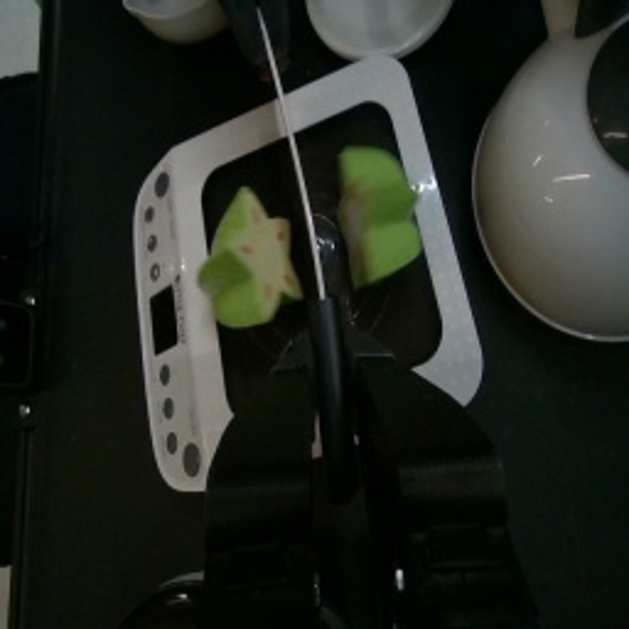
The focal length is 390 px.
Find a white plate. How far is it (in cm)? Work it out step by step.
Pixel: (355, 30)
Edge pixels: (318, 29), (433, 29)
Span in the image = 433 - 318 = 115 px
True span: about 7.6 cm
Distance = focal length * true span / span in the image = 390 * 7.6 / 115 = 25.8 cm
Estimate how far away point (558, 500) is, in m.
0.194
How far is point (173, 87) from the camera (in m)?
0.293
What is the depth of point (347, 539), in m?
0.209
